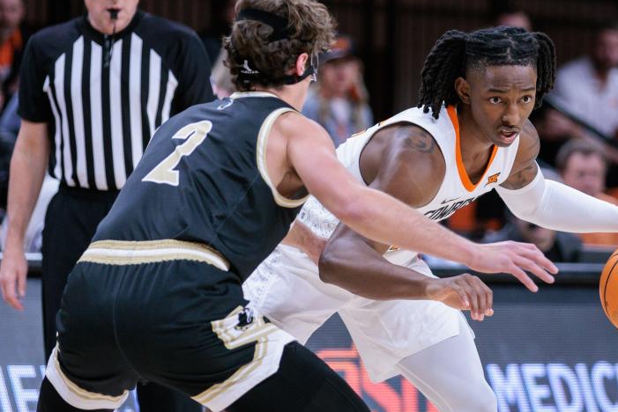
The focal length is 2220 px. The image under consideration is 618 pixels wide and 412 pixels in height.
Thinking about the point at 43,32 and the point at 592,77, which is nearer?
the point at 43,32

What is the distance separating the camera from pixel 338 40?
14.7m

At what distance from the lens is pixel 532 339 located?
11013 mm

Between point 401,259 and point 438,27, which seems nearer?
point 401,259

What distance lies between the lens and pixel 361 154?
754 centimetres

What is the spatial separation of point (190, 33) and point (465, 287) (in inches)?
110

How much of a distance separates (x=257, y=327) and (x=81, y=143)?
8.23 ft

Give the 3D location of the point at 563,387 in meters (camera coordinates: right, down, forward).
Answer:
(1.25, 0.90, 10.91)

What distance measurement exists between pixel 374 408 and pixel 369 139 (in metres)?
3.06

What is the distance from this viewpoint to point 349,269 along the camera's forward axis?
6653mm

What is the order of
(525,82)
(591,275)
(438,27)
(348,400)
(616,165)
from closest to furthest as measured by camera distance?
(348,400), (525,82), (591,275), (616,165), (438,27)

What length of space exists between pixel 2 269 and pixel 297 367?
108 inches

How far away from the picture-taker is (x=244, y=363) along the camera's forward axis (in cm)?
587

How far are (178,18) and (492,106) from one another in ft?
38.2

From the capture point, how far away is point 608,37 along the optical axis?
1800 centimetres

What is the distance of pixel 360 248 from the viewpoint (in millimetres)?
6715

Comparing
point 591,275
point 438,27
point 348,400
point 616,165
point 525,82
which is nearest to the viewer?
point 348,400

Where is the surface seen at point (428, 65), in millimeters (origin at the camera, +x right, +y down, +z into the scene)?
(417, -493, 7773)

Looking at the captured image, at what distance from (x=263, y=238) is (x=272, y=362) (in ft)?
1.45

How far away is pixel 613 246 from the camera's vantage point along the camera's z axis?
1355 cm

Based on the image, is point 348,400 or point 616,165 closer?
point 348,400

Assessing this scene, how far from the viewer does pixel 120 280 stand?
5912 millimetres

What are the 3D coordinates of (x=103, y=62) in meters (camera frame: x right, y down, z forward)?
(-0.78, -0.55, 8.44)
